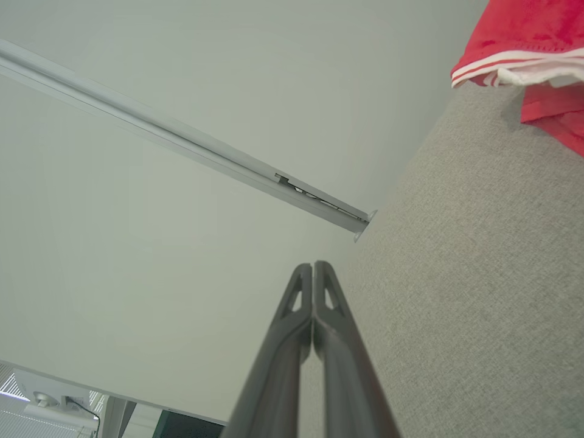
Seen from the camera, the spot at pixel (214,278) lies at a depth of 88 cm.
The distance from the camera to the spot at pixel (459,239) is 24 cm.
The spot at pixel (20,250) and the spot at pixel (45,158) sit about 30 cm from each other.
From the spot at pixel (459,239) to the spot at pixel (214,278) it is 75 cm.
